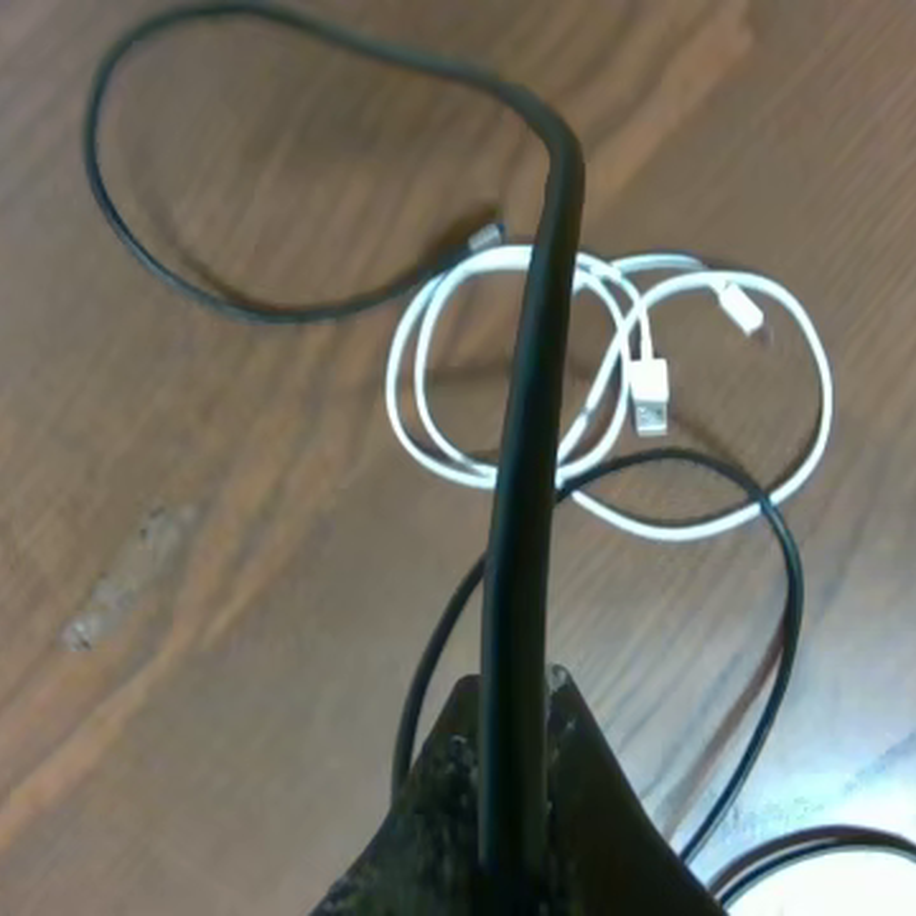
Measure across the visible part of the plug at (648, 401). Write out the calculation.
Real size: about 3.0 cm
Edges: (648, 357), (648, 436)
Size in pixels = 436 - 357 = 79 px
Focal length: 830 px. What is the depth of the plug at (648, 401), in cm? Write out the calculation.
Distance from the camera = focal length * real size / size in pixels = 830 * 3.0 / 79 = 31.5 cm
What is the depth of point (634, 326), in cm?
31.7
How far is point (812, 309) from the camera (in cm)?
30.8
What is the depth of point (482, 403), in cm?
32.6
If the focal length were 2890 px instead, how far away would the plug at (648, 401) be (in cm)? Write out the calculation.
Distance from the camera = focal length * real size / size in pixels = 2890 * 3.0 / 79 = 109.7 cm
